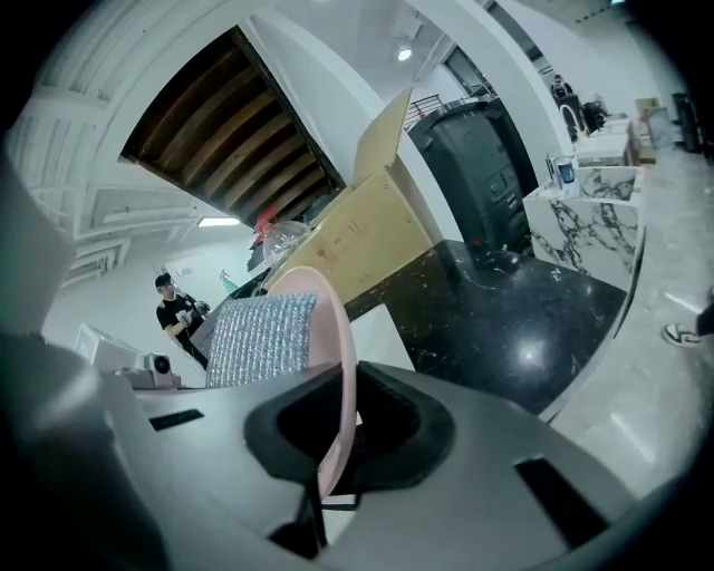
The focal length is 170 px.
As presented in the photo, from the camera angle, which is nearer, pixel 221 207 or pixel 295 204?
pixel 221 207

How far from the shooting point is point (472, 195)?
72.3 centimetres

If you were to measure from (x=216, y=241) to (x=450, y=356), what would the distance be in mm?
4110

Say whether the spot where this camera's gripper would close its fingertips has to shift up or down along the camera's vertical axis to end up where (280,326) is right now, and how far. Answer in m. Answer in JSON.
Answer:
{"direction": "up", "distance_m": 0.021}

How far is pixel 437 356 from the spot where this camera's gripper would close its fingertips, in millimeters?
175

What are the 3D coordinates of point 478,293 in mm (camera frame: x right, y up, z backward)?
(210, -22, -260)

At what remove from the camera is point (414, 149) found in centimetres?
60.1

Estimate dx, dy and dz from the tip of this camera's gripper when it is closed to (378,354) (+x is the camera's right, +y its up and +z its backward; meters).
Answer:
(0.045, -0.084, -0.194)

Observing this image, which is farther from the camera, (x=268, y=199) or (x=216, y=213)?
(x=216, y=213)

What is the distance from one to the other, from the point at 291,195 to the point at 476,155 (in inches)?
82.96

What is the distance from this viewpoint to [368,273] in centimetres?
54.2

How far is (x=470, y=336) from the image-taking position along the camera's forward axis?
0.686 feet

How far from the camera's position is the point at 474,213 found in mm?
757

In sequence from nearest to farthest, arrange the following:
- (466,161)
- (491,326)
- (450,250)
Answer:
(491,326)
(450,250)
(466,161)

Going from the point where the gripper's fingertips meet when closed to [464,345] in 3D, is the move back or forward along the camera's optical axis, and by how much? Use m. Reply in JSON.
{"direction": "forward", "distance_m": 0.098}

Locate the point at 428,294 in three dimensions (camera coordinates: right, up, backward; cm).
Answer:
(15.3, -3.0, -34.9)

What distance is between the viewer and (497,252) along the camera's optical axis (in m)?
0.306

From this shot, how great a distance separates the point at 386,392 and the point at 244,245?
4503 mm

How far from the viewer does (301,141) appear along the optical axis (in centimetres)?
144.6

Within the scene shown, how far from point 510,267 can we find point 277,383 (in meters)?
0.377

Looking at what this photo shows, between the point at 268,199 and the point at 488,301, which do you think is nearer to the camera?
the point at 488,301

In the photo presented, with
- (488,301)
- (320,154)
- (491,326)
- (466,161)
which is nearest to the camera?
(491,326)

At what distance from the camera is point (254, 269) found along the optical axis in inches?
54.39

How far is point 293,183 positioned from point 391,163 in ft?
6.742

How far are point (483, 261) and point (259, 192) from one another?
233.2 cm

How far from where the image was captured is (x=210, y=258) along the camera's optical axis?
2490mm

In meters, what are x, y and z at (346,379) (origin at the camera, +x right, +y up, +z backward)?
(-0.007, -0.059, -0.093)
